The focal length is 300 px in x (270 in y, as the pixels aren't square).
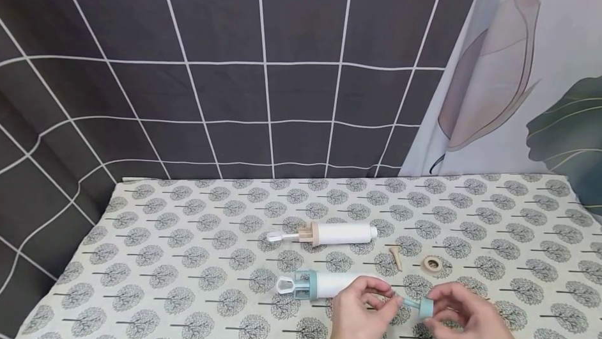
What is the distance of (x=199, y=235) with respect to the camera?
1.930 feet

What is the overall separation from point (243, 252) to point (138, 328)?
0.672 ft

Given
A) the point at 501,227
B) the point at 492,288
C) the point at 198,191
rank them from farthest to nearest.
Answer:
the point at 198,191, the point at 501,227, the point at 492,288

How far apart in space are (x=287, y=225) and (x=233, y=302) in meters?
0.187

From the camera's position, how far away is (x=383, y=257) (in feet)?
1.773

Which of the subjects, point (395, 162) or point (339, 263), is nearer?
point (339, 263)

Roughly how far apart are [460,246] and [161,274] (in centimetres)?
55.3

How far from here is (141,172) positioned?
69.2cm

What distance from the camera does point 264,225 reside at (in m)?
0.605

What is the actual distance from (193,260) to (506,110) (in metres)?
0.660

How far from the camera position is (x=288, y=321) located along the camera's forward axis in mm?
459

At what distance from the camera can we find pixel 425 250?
0.549 m

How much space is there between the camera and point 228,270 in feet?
1.736

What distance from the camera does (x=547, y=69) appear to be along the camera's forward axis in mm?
511

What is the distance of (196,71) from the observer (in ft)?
1.680

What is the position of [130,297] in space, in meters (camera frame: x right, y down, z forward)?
(-0.286, 0.239, 0.492)

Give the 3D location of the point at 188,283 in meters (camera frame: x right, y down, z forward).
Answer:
(-0.195, 0.220, 0.511)

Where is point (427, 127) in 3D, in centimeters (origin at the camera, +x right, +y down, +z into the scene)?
(25.7, -9.5, 61.3)

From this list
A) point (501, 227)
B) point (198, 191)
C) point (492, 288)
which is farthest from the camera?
point (198, 191)

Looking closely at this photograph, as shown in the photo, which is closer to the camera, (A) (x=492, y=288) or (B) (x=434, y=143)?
(A) (x=492, y=288)

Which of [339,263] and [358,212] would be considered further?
[358,212]

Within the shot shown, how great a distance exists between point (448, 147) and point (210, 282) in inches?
22.10

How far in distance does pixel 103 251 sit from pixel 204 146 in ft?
0.961
